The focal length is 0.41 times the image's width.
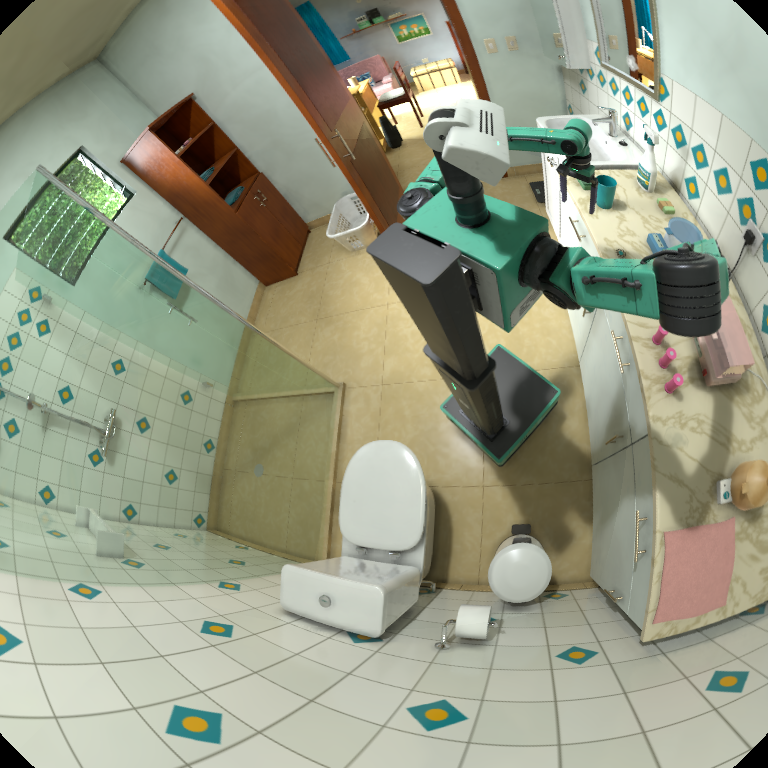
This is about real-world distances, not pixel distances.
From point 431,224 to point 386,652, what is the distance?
1.034 m

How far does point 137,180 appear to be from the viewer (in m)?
1.478

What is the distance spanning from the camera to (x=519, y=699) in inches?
13.93

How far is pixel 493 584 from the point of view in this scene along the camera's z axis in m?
0.966

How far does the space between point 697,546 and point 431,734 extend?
0.712m

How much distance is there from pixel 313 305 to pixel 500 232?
2.163m

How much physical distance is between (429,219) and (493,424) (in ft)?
2.733

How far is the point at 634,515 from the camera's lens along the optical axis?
0.648 metres

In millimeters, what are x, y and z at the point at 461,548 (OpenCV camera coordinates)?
(389, 826, 1389)

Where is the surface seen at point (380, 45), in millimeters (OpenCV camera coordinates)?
(-62, -6023, 3204)

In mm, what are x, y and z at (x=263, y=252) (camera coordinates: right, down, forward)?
(-1048, -1144, 2420)

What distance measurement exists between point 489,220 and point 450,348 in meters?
0.274

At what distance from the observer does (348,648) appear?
0.630m

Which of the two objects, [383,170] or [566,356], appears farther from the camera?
[383,170]

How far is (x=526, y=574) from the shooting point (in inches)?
36.16

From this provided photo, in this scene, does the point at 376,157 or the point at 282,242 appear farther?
the point at 282,242

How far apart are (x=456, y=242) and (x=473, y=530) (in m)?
1.366

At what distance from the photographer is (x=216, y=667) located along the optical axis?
40.4 centimetres

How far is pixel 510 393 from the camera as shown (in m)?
1.342

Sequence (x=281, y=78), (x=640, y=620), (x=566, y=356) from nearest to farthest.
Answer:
(x=640, y=620) < (x=281, y=78) < (x=566, y=356)

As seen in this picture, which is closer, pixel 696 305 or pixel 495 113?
pixel 696 305

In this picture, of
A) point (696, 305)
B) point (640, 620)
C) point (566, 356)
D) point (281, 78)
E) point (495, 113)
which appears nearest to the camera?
point (696, 305)

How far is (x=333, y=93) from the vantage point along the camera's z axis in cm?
132.3
